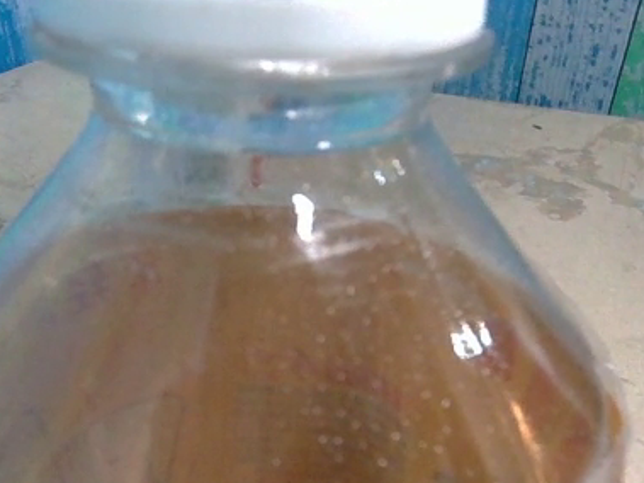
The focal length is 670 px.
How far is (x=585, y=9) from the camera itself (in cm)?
62.0

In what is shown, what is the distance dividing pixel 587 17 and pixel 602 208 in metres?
0.269

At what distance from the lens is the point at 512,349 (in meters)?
0.270

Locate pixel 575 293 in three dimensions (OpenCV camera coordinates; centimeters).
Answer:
(12.2, 2.6, 33.8)

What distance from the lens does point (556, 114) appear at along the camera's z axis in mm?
589

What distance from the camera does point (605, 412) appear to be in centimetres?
25.6

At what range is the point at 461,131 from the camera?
1.779 feet

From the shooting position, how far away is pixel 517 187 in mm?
448

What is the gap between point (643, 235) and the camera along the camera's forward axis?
1.301 ft

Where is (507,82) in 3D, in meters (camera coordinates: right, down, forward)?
(0.174, -0.150, 0.669)

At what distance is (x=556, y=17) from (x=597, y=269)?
0.349m

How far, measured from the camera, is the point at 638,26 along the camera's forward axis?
0.612 m

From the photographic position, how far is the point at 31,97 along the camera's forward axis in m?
0.583

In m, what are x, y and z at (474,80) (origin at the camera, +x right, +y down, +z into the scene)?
(0.146, -0.154, 0.678)

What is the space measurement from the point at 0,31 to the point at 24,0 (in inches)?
1.88
